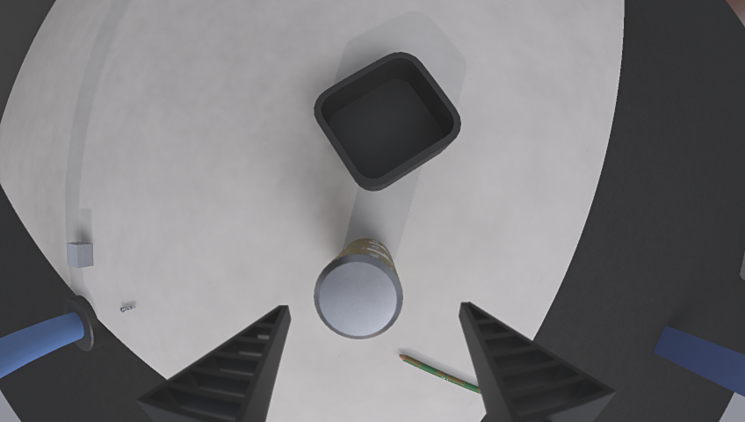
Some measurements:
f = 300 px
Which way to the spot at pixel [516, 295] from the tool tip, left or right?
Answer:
right
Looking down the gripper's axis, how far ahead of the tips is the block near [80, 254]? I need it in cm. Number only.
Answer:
15.2
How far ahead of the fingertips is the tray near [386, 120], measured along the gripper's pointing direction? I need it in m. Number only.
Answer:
0.224
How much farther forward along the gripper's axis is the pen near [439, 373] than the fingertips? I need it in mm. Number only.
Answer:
116
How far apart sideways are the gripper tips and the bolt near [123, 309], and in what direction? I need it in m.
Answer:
0.342 to the left
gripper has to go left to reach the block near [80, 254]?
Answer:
yep
